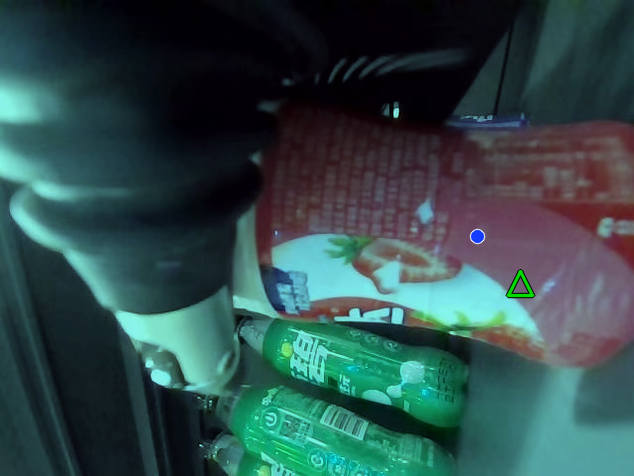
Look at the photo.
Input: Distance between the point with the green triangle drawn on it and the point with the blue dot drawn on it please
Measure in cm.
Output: Roughly 1.4 centimeters.
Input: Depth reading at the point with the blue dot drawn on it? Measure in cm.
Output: Depth: 6.6 centimeters.
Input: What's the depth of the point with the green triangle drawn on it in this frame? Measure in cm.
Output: Approximately 6.6 centimeters.
